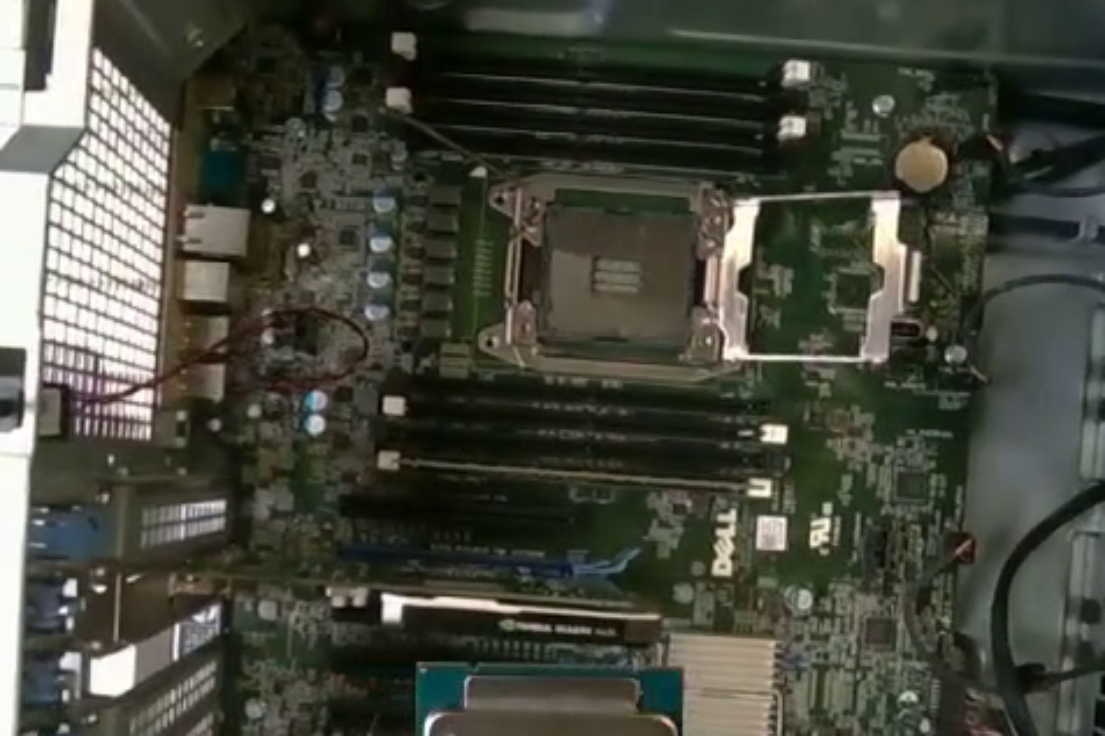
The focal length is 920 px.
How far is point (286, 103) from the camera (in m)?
0.355
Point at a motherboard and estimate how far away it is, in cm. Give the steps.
Position in the image: (597, 379)
Opposite edges: (213, 431), (965, 458)
Size in the image = √((965 - 213)² + (458 - 431)²) = 752 px
Physical size ≈ 29.5 cm
Depth = focal length · physical size / size in the image = 920 · 29.5 / 752 = 36.1 cm
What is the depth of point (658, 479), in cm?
35.7
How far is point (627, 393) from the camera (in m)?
0.356
